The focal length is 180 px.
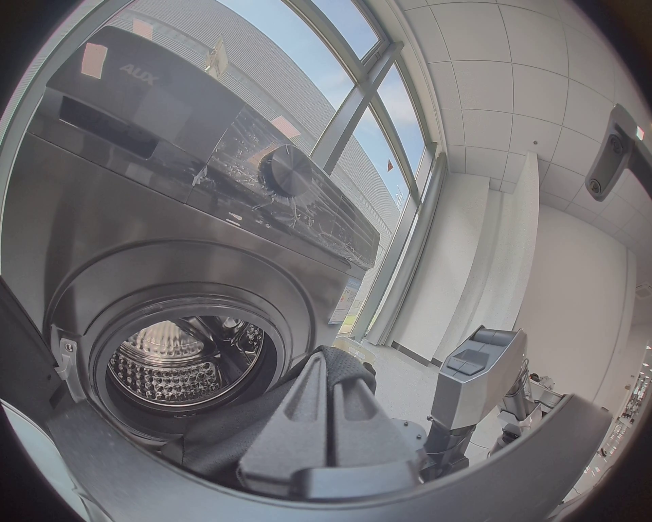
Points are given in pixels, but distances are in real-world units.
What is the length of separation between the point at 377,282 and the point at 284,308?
6.152 ft

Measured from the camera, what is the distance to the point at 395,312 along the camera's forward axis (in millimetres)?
2061

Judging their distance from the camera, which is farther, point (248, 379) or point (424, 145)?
point (424, 145)

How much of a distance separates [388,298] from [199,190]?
7.196ft

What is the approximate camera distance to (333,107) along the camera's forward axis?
960 mm

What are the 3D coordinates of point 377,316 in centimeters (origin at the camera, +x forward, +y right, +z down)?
(208.4, 64.0, 68.6)

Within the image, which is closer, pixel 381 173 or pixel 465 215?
pixel 381 173

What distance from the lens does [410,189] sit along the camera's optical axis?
198.4 cm

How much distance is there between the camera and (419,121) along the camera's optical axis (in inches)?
63.19

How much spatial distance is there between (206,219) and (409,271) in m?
2.206

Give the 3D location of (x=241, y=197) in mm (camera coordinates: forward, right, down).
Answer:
(162, -85, -64)

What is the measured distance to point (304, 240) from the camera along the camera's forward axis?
24.4cm

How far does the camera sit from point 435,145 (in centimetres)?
191.7

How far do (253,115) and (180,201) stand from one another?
0.379ft

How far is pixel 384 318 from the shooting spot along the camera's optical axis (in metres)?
2.034

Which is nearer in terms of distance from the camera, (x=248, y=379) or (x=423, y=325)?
(x=248, y=379)

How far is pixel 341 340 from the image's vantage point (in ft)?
3.405
